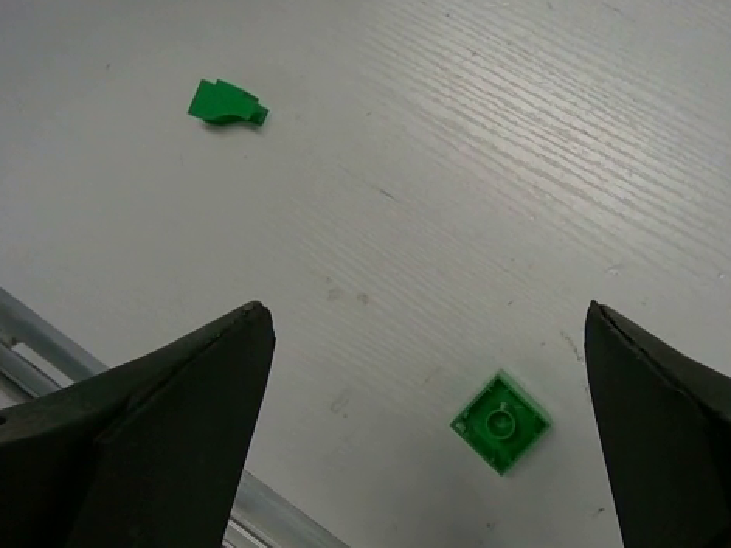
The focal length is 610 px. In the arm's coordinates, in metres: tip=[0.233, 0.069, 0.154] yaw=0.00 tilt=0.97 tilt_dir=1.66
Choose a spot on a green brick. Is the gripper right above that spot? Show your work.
Green brick: at (503, 423)
Going straight down, the gripper lands at: (480, 308)
Offset right in the picture ≈ 0.012 m
Offset up in the picture ≈ -0.050 m
Picture right, in the arm's axes = (cos(yaw), sin(yaw)) = (cos(0.00), sin(0.00)) = (1.000, 0.000)
Picture up, in the arm's axes = (-sin(yaw), cos(yaw)) = (0.000, 1.000)
Move = offset right * picture right + offset up * picture up = 0.012 * (1.000, 0.000) + (-0.050) * (0.000, 1.000) = (0.012, -0.050) m
Goal = tip + move = (0.233, 0.069) + (0.012, -0.050) = (0.245, 0.019) m
Distance to move = sqrt(0.012^2 + (-0.050)^2) = 0.051 m
Lined up (within 0.02 m)? 0.051 >= 0.02, so no
